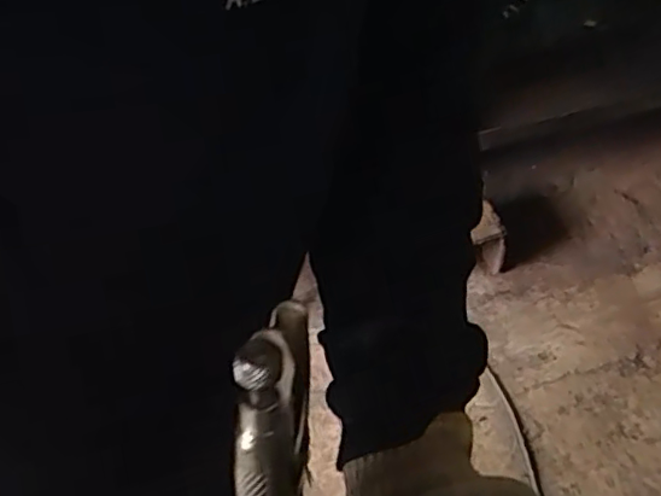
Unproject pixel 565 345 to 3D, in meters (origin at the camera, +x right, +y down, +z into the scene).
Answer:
(0.496, 0.204, 1.422)

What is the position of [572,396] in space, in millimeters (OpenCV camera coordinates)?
(480, 291, 1339)

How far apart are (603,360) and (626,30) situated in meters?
1.079

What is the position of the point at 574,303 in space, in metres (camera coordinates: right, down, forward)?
(0.546, 0.123, 1.496)

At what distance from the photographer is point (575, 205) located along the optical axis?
1719 mm

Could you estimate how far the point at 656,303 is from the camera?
4.886 ft

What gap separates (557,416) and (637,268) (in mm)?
445

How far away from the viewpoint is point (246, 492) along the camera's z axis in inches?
8.91

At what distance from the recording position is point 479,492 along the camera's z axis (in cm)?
29.7

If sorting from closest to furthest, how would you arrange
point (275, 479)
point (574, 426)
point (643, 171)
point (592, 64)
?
point (275, 479)
point (574, 426)
point (643, 171)
point (592, 64)

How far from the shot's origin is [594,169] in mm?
1768

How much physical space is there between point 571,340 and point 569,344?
0.039ft

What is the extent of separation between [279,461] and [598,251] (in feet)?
4.944

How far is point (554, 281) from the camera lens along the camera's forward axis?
154.2cm

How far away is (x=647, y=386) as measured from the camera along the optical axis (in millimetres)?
1348

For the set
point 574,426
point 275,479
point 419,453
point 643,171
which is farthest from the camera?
point 643,171

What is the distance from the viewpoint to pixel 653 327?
1.453 metres

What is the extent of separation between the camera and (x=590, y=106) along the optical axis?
201.9cm

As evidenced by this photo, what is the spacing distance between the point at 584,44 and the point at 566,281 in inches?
35.34

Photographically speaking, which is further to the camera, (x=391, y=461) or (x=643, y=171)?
(x=643, y=171)

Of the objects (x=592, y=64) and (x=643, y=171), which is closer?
(x=643, y=171)

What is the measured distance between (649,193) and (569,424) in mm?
726

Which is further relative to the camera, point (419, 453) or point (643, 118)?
point (643, 118)
